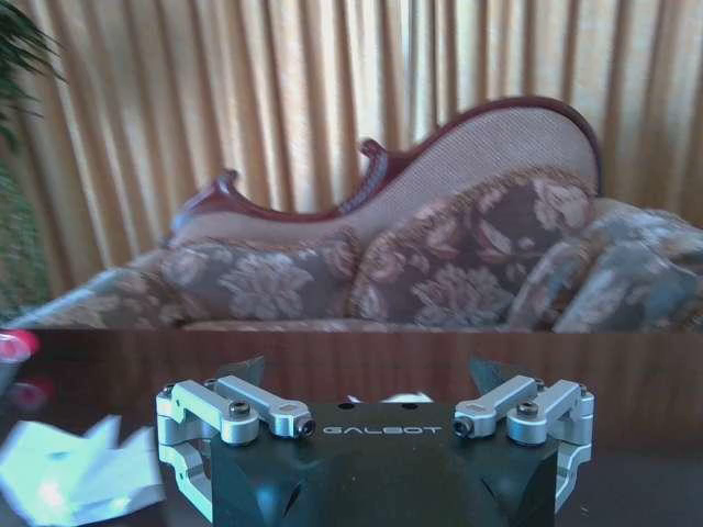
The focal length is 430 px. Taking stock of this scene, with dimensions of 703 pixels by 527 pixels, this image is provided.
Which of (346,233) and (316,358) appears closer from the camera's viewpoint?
(316,358)

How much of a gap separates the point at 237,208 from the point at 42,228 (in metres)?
1.521

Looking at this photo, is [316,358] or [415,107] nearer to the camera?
[316,358]

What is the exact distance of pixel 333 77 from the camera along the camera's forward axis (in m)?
2.018

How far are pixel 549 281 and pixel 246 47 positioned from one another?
177.2cm

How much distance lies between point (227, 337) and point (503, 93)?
1.922 m

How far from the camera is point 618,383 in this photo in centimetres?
36.4

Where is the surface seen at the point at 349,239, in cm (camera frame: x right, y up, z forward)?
(0.9, 9.0, 149.7)

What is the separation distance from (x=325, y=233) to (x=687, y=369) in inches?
50.05

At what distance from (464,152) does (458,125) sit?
10.5cm

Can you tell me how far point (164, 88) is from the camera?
215.7cm

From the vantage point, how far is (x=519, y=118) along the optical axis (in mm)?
1463

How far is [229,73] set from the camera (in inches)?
82.06

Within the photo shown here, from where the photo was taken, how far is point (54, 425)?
1.213ft

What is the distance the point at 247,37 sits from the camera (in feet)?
6.633

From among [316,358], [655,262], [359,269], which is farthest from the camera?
[359,269]

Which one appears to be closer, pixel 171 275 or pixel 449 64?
pixel 171 275

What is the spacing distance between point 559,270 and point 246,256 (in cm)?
99.0

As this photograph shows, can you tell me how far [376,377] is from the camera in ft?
1.324

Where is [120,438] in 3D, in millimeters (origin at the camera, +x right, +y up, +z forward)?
(-185, -141, 347)

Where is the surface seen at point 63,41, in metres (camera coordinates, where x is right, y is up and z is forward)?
(-1.421, 1.123, 2.126)

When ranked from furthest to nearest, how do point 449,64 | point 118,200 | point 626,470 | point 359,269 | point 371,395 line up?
point 118,200, point 449,64, point 359,269, point 371,395, point 626,470

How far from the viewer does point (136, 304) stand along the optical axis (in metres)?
1.401
